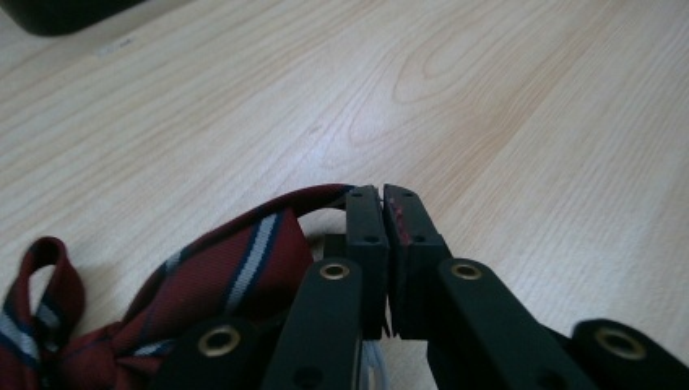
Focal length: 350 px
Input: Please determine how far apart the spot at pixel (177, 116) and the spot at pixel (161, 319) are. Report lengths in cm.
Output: My estimate is 8.9 cm.
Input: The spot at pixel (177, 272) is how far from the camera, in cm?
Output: 8.5 cm from the camera.
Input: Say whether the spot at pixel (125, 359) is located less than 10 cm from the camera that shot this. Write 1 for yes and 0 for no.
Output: 1
